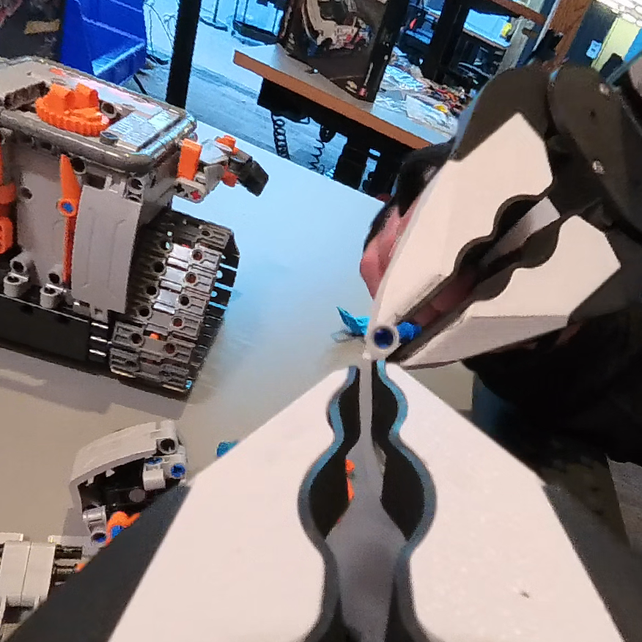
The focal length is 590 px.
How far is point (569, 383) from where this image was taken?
13.88 inches

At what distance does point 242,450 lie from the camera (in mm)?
101

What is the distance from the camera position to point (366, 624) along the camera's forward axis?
0.761 ft

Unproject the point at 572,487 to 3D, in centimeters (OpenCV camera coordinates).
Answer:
(15.0, 10.0, 32.5)

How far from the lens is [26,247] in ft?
0.987

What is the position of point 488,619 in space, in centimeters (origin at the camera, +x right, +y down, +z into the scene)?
(2.1, 3.7, 6.5)

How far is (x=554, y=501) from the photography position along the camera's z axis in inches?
3.33

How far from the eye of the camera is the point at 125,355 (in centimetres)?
30.1

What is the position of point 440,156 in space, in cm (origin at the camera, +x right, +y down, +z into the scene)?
(4.1, -5.1, 20.7)

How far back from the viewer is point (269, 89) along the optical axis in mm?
1852

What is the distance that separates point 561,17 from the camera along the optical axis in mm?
3690

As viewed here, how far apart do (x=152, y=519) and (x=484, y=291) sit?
122 millimetres

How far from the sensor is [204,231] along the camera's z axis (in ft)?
1.054
